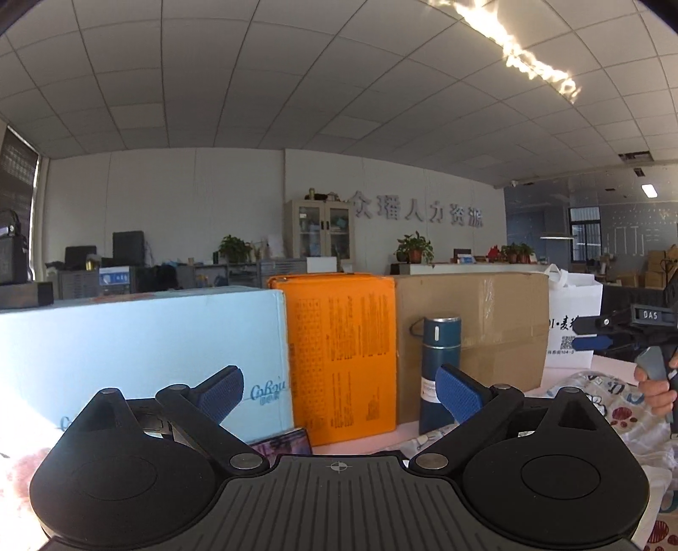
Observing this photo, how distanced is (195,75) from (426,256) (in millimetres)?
2823

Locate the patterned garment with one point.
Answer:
(610, 407)

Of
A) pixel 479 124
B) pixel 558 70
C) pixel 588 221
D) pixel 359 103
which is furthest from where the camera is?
pixel 588 221

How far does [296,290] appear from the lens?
18.77 inches

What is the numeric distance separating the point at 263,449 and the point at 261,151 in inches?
162.28

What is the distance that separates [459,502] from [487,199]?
21.028ft

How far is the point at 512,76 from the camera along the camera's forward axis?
1.93 meters

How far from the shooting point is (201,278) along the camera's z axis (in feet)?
11.05

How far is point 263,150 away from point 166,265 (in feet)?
6.45

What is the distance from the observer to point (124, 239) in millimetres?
3050

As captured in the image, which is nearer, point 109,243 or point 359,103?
point 359,103

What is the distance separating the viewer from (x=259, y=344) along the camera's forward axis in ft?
1.31

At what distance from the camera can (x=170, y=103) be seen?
2.27m

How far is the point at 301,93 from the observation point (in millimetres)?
2489

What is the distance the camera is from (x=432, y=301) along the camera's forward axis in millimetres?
555

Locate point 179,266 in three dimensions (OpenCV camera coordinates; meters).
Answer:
(-1.821, -0.289, 3.253)

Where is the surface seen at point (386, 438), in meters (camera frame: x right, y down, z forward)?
(0.082, 0.262, 0.522)

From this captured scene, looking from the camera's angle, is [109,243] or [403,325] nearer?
[403,325]
